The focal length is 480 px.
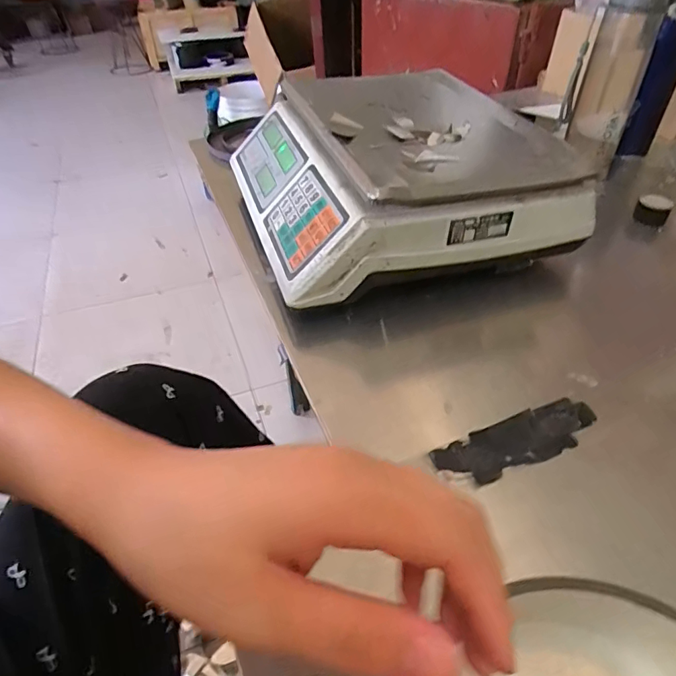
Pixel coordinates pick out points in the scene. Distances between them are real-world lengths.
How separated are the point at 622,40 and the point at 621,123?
10.7cm

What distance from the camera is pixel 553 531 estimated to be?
304mm

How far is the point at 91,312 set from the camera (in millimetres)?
1719

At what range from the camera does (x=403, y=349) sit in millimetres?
505

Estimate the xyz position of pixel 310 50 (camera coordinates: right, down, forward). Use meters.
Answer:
(-0.094, -0.989, 1.660)

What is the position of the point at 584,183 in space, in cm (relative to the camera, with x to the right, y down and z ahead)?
(22.9, -14.4, 44.9)

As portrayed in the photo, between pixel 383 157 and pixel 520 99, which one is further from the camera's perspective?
pixel 520 99

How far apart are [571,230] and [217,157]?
52.0 cm

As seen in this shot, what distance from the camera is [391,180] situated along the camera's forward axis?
421 mm

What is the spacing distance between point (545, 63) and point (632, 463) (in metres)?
0.93

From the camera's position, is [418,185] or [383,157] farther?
[383,157]

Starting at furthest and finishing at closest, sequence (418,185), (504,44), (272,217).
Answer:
(504,44) → (272,217) → (418,185)

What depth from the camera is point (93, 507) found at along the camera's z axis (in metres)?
0.18

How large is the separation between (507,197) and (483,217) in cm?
2.7

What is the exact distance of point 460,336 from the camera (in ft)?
1.69

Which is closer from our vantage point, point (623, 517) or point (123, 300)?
point (623, 517)

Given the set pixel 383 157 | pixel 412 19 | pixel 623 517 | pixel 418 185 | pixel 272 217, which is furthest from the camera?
pixel 412 19

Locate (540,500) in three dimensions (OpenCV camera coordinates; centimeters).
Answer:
(13.4, 10.8, 32.0)

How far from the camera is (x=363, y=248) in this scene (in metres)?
0.42

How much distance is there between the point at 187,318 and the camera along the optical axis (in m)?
1.76

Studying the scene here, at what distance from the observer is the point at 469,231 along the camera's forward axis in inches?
17.54

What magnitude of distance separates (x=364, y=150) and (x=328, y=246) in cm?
10.5

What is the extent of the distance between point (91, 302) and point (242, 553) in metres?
1.79
